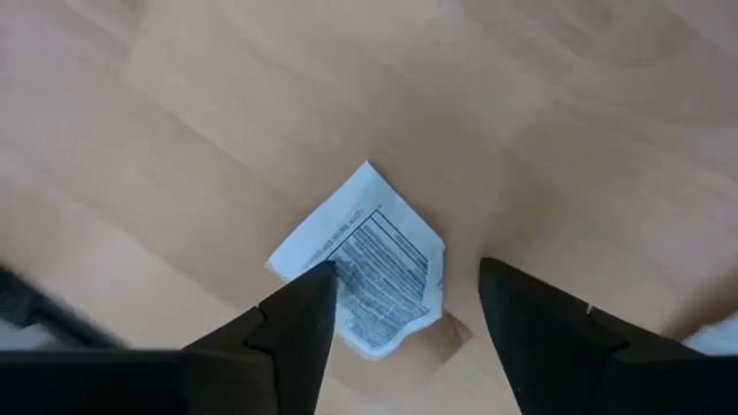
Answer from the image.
Question: Work out how far the gripper fingertips are from the square white packet seen at (363, 259).
Answer: 0.013 m

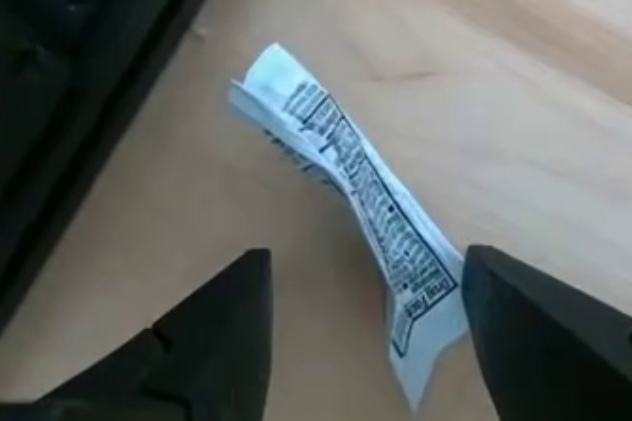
Question: Work out how far the gripper fingertips are from the crumpled narrow white packet seen at (397, 235).
Answer: 0.008 m

